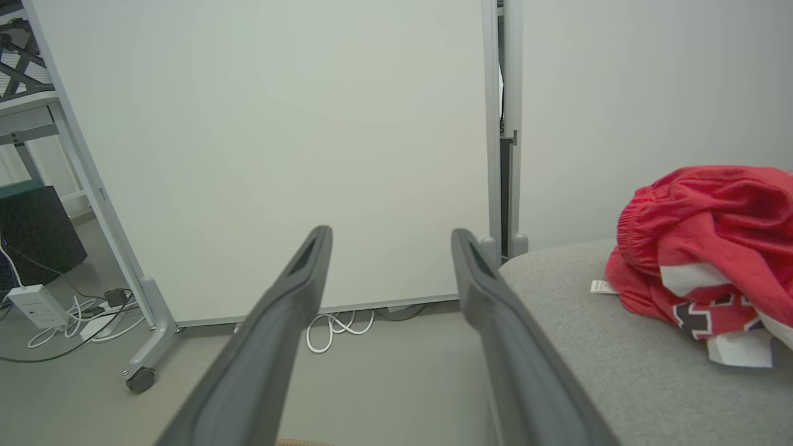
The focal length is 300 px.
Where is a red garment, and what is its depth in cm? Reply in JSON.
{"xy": [700, 261], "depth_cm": 23.5}
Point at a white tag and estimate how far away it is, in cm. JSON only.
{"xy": [601, 287], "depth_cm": 35.5}
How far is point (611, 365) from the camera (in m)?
0.269
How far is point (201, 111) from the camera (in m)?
0.678
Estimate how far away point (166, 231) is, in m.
0.793
